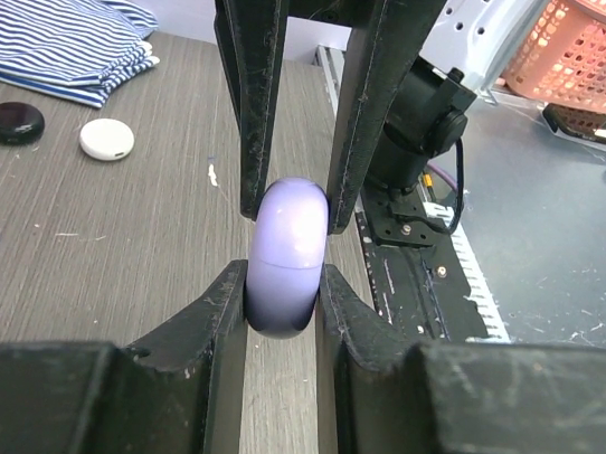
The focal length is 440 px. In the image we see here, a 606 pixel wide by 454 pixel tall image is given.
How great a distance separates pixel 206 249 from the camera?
0.380 m

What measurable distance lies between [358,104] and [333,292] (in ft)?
0.161

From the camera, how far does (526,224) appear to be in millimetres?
542

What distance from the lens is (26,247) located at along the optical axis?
0.331 metres

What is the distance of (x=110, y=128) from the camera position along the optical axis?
1.385 feet

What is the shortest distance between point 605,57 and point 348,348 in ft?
2.903

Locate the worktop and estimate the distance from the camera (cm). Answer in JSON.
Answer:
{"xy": [94, 298], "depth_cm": 32.1}

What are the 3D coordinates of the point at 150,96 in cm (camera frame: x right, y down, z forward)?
(-17.8, -15.2, 50.0)

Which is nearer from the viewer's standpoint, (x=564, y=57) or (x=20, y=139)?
(x=20, y=139)

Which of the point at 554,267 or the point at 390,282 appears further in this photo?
the point at 554,267

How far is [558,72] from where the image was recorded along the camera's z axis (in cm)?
75.9

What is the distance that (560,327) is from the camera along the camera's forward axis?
1.446 feet

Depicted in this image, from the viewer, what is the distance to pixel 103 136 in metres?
0.414

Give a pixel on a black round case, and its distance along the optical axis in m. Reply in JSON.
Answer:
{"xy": [13, 122], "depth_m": 0.388}

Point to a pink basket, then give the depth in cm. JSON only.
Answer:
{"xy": [586, 35], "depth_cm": 70.7}

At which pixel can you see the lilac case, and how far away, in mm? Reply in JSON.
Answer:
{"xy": [286, 255], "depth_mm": 111}

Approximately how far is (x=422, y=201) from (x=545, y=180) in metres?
0.233

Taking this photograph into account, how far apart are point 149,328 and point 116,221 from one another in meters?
0.107

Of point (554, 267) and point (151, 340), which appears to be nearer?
point (151, 340)

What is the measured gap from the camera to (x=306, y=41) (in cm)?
70.5

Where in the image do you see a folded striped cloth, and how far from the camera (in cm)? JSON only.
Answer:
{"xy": [49, 35], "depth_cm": 48.8}

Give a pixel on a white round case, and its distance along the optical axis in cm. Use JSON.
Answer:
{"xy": [106, 139], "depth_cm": 41.4}

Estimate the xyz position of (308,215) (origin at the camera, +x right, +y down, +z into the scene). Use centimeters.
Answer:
(0.1, -0.3, 11.6)
